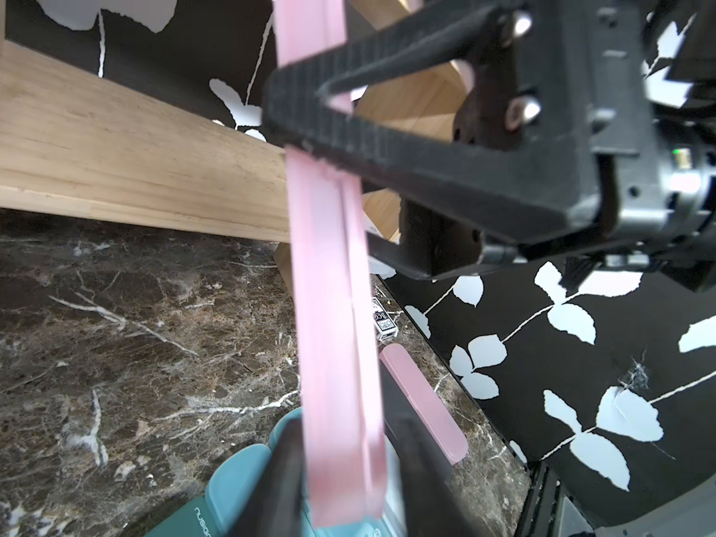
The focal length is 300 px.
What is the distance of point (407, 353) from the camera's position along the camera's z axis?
2.111ft

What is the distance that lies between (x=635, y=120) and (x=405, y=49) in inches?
2.40

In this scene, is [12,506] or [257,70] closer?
[12,506]

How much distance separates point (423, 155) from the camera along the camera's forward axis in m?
0.07

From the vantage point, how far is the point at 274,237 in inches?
11.98

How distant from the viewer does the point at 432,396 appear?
597 mm

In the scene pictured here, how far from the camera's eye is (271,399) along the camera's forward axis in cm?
41.4

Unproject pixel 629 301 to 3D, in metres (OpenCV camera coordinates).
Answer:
(0.531, 0.060, 0.593)

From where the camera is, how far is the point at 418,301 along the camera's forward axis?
87.8cm

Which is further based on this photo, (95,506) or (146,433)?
(146,433)

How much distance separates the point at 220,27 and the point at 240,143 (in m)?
0.19

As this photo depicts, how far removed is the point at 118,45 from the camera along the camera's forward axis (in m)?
0.38

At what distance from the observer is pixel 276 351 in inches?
18.55

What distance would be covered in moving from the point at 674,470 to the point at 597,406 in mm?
135

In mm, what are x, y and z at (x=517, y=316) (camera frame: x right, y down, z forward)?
(377, 105, 719)

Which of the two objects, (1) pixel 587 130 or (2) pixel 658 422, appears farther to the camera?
(2) pixel 658 422

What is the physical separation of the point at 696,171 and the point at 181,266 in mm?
548
